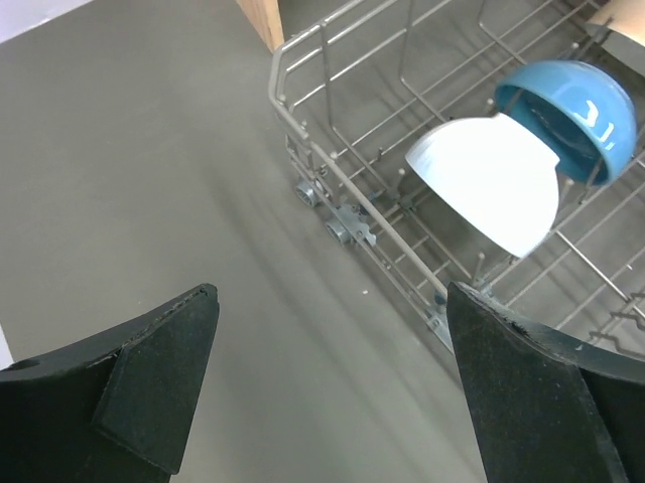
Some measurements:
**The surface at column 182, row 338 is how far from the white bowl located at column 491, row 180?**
225 mm

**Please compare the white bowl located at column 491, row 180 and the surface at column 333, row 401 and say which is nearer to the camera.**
The white bowl located at column 491, row 180

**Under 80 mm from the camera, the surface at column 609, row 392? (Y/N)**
Y

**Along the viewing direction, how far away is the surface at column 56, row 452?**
67 mm

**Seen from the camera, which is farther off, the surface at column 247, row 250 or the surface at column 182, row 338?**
The surface at column 247, row 250

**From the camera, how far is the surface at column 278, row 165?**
407 mm

